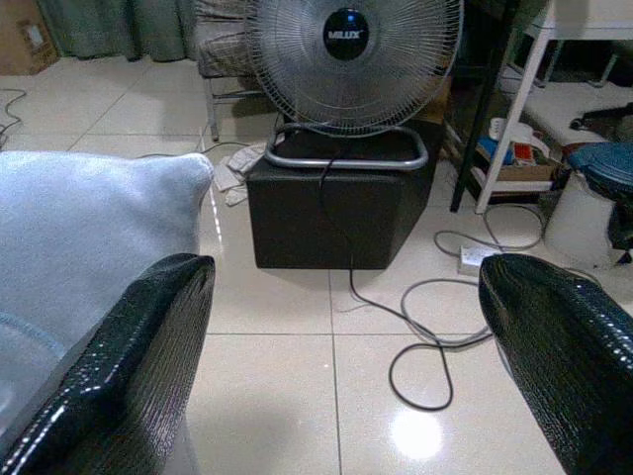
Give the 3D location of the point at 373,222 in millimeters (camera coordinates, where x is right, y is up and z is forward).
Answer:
(142, 30, 996)

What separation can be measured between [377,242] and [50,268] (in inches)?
35.40

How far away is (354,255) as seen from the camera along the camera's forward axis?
107.4 centimetres

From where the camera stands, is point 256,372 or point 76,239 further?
point 256,372

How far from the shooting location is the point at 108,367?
0.058 metres

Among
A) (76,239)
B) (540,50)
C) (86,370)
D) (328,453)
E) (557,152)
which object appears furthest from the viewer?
(557,152)

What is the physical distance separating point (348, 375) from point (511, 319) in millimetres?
848

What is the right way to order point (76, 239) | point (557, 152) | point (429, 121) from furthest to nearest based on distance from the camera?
point (557, 152) > point (429, 121) > point (76, 239)

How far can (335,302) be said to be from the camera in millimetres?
1026

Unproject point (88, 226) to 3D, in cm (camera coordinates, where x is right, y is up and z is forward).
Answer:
(-10.9, 0.4, 19.3)

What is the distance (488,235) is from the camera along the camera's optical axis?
1.214m

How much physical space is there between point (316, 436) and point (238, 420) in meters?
0.162

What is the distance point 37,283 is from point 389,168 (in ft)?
2.666

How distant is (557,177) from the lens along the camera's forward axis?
1197mm

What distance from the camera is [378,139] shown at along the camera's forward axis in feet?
3.298

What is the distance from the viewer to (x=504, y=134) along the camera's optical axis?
112.7cm

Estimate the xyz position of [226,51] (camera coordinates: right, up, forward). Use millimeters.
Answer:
(-318, 653, 1436)

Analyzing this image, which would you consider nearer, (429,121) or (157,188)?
(157,188)

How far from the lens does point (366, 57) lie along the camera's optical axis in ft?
2.673

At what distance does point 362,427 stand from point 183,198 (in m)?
0.743

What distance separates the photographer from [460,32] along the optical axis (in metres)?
0.787

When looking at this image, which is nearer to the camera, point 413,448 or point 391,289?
point 413,448

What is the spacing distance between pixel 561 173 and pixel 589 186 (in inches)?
7.23
